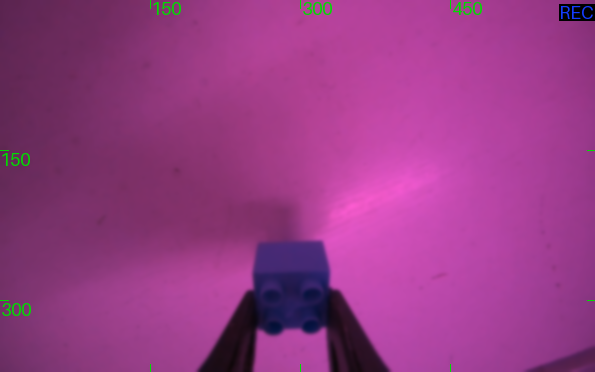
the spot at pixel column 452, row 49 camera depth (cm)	9.7
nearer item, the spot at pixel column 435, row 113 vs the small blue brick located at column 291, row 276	small blue brick located at column 291, row 276
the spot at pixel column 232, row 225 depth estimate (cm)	12.1
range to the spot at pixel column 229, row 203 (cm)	11.7
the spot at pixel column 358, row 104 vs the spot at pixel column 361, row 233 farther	spot at pixel column 361, row 233
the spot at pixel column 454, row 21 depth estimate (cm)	9.4
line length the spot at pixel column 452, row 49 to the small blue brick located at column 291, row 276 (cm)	12.1
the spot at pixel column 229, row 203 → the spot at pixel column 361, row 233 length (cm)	7.9
